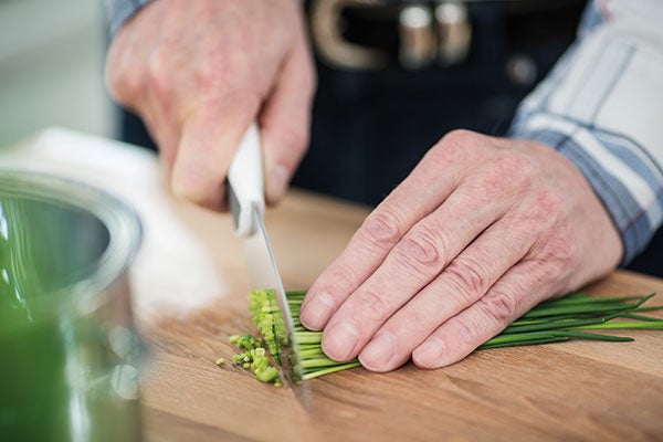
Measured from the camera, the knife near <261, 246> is 74.3 centimeters away.
